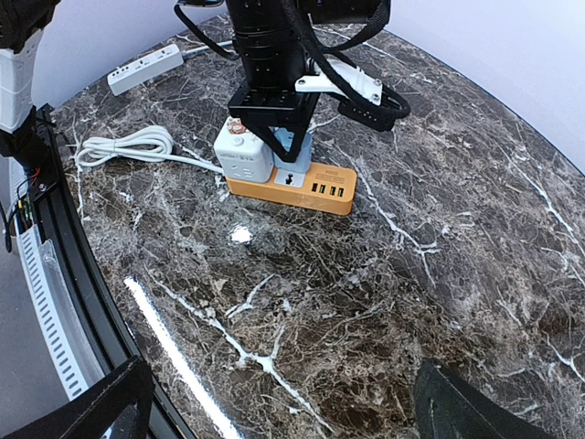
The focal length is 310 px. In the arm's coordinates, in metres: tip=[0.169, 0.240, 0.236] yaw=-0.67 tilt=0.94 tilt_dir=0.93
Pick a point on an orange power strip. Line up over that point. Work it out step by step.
Orange power strip: at (327, 191)
Where the gripper would land: (295, 377)
Gap right in the picture ≈ 0.040 m
Gap up in the picture ≈ 0.203 m
Picture right, in the arm's axes = (cos(yaw), sin(yaw)) = (cos(-0.67), sin(-0.67)) = (0.784, -0.621)
Picture up, in the arm's axes = (-sin(yaw), cos(yaw)) = (0.621, 0.784)
Move = gap right · picture right + gap up · picture up = 0.040 · (0.784, -0.621) + 0.203 · (0.621, 0.784) = (0.157, 0.134) m
New position = tip + move = (0.169, 0.240) + (0.157, 0.134) = (0.326, 0.374) m
Distance to move = √(0.157² + 0.134²) = 0.206 m
Lined up already (within 0.02 m)? 0.206 ≥ 0.02, so no
